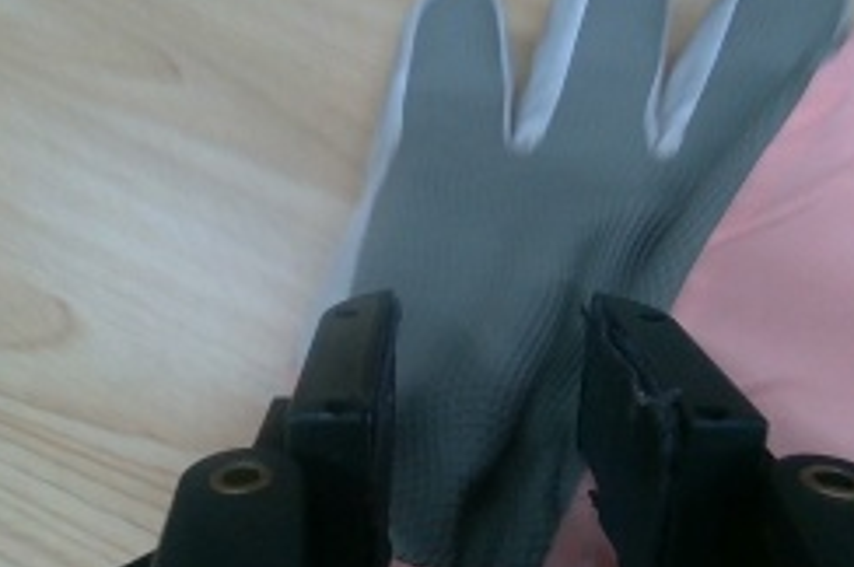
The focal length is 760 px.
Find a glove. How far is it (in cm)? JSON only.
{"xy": [533, 211], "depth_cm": 15.8}
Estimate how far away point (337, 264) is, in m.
0.158
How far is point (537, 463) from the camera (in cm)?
12.8
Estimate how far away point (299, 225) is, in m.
0.161
